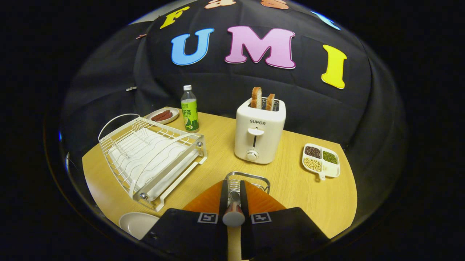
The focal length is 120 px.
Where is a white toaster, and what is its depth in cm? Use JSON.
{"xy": [259, 121], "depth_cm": 25.2}
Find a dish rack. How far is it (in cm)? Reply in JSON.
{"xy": [150, 150], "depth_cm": 32.8}
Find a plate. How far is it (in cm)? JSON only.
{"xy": [173, 110], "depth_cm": 61.6}
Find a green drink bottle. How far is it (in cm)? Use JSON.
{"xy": [187, 99], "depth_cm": 37.1}
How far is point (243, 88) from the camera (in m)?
0.556
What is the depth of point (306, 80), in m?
0.443
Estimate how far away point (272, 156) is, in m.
0.309
